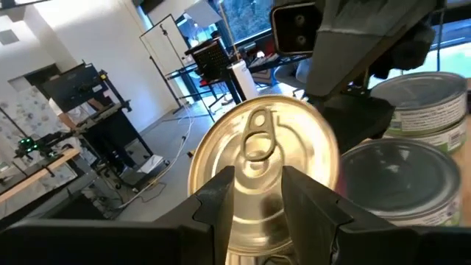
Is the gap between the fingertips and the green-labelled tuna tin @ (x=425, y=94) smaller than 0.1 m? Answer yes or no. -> no
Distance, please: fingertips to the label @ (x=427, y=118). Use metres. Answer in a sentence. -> It measures 0.210 m.
